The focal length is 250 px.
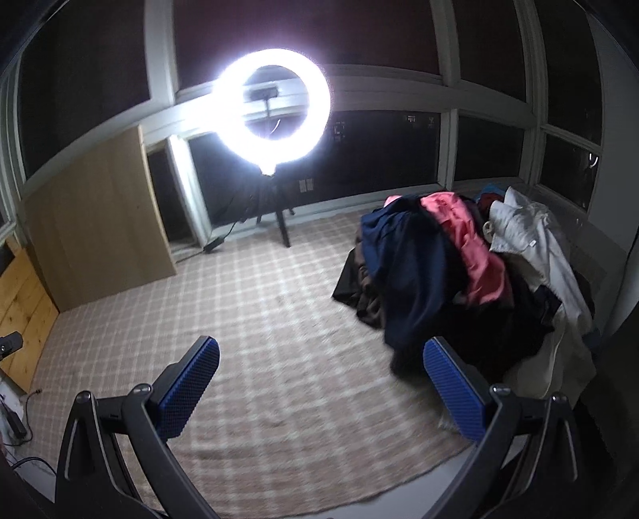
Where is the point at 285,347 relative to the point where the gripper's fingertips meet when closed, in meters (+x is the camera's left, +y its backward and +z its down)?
(0.054, -0.227, 0.082)

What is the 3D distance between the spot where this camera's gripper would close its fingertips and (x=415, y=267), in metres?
0.19

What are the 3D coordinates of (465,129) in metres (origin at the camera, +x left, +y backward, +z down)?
(-0.537, -0.702, -0.519)

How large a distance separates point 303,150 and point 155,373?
1.604ft

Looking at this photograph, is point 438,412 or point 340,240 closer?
point 438,412

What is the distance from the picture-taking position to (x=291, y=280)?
478 millimetres

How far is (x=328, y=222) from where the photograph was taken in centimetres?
65.0

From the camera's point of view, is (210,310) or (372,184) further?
(372,184)

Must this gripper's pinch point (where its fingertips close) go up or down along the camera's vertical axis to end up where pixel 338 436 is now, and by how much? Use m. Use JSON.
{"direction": "down", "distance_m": 0.165}

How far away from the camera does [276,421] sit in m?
0.27

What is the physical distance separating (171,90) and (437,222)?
0.61 metres

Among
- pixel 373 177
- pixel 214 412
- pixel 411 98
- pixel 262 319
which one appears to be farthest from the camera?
pixel 373 177

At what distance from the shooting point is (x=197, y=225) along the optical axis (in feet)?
1.92

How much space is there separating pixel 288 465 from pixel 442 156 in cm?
92.3

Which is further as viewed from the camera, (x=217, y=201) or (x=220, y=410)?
(x=217, y=201)

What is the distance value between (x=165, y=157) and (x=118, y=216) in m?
0.19

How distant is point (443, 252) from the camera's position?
273 mm

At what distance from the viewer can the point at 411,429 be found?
239 millimetres

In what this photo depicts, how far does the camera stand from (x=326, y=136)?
24.45 inches

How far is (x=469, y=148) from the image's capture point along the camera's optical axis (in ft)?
2.49

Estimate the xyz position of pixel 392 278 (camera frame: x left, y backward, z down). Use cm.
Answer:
(-8.7, -29.5, 1.1)

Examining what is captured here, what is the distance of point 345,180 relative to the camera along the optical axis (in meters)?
0.71

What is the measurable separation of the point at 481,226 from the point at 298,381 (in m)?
0.34

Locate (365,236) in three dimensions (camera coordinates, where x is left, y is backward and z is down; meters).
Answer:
(-0.072, -0.394, -0.052)

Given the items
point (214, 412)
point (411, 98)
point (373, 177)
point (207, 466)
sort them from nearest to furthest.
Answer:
point (207, 466)
point (214, 412)
point (411, 98)
point (373, 177)

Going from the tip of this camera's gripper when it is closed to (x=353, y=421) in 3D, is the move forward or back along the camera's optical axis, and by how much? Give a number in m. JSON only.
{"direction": "forward", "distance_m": 0.131}

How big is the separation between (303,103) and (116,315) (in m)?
0.66
